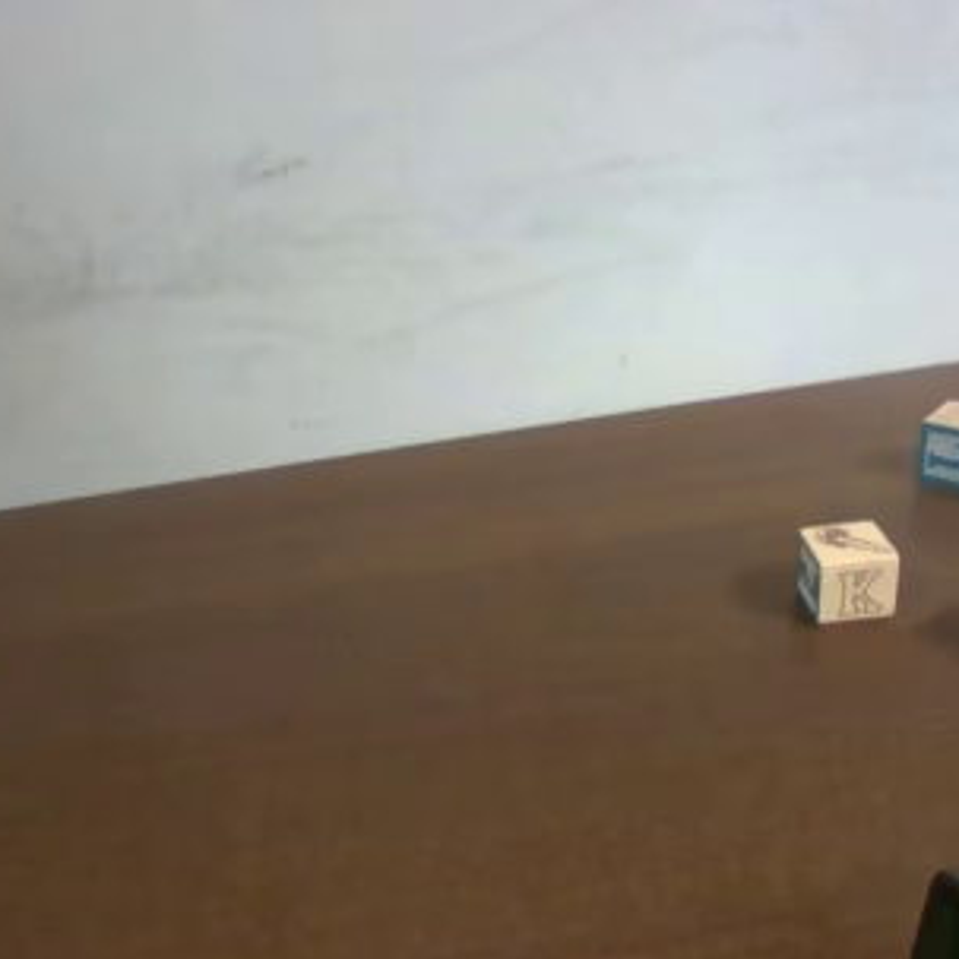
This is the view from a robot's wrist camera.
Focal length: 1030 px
the butterfly block @ (846, 571) width estimate:
1.4 inches
